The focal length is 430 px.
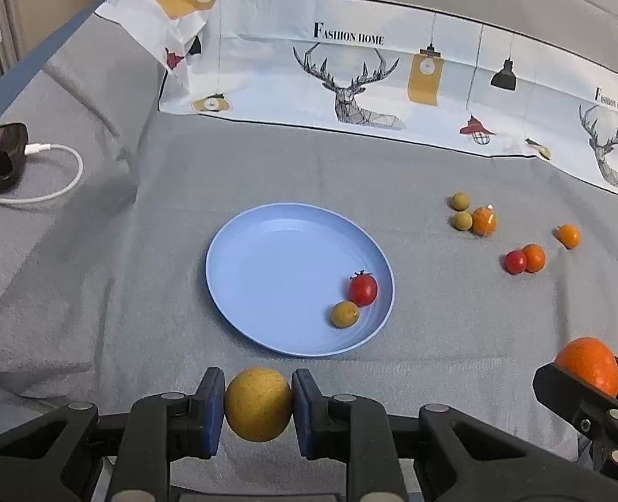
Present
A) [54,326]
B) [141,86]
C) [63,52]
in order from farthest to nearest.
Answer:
1. [141,86]
2. [63,52]
3. [54,326]

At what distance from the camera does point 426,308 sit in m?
0.46

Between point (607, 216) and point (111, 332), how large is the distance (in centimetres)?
82.1

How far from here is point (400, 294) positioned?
1.527 ft

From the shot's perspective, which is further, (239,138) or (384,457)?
(239,138)

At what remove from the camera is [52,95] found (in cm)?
33.8

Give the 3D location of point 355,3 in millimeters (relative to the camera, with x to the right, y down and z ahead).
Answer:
(90, -430, 644)

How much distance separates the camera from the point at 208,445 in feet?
0.30

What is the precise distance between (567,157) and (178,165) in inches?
29.10

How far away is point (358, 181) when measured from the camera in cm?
58.3

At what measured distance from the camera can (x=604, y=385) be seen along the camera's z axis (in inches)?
5.48

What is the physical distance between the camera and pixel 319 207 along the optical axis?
49.2 cm

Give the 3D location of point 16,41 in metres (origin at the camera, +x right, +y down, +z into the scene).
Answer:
(-0.696, -0.538, 0.762)

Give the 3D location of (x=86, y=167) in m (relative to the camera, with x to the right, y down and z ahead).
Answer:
(-0.200, -0.079, 0.342)

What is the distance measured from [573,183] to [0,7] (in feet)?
4.16

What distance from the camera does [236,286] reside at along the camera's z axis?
0.42 meters

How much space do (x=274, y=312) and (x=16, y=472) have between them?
0.36 meters

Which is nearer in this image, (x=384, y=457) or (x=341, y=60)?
(x=384, y=457)

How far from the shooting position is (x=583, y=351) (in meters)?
0.15

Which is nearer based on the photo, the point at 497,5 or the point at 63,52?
the point at 63,52

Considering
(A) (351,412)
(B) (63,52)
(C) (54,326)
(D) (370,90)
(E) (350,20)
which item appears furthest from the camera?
(D) (370,90)

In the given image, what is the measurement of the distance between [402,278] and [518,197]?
304 mm

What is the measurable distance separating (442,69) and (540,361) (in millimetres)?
547
